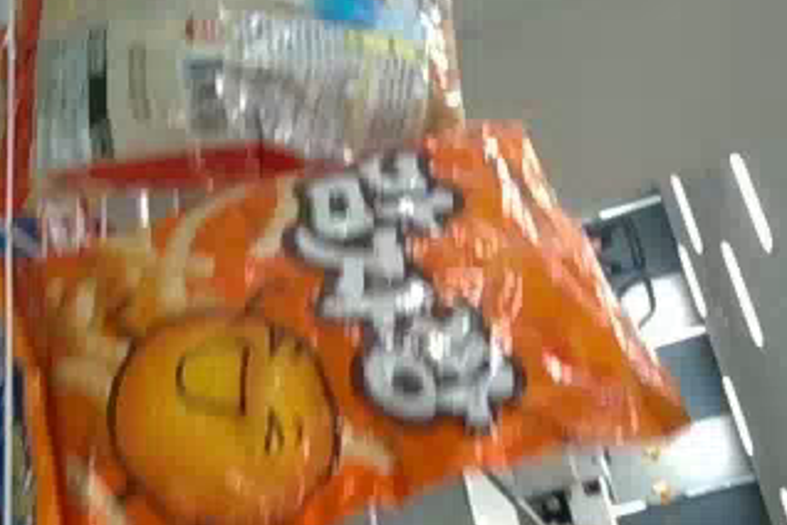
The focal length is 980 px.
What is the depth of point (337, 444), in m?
0.329
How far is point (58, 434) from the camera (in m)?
0.339
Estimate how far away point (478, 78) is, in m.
1.993
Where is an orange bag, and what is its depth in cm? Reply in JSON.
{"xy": [278, 362], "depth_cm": 33.3}
